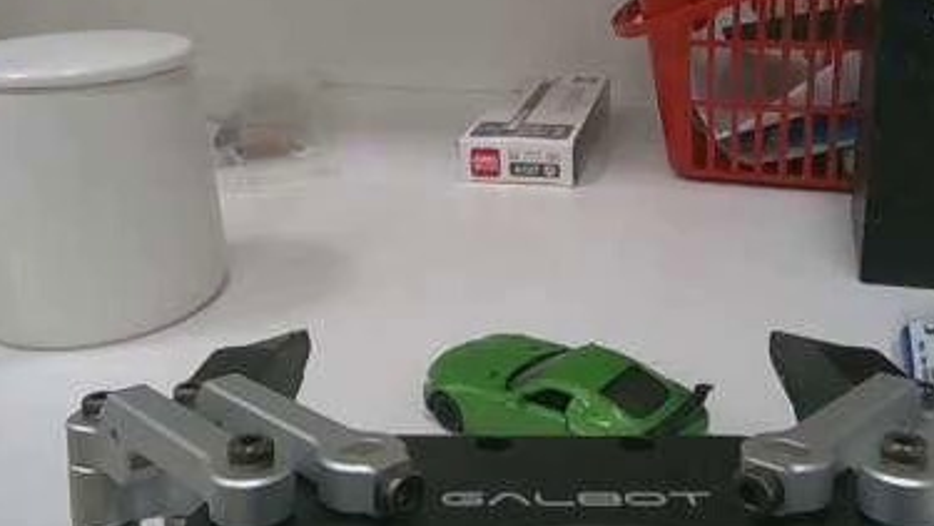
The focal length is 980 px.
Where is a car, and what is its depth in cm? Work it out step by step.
Location: (561, 387)
Endpoints: (424, 386), (683, 386)
Span in the image = 683 − 424 = 259 px
True span ≈ 7.1 cm
Distance = focal length × true span / span in the image = 980 × 7.1 / 259 = 26.9 cm
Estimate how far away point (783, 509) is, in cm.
11.9
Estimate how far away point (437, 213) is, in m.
0.448
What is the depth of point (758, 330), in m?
0.329
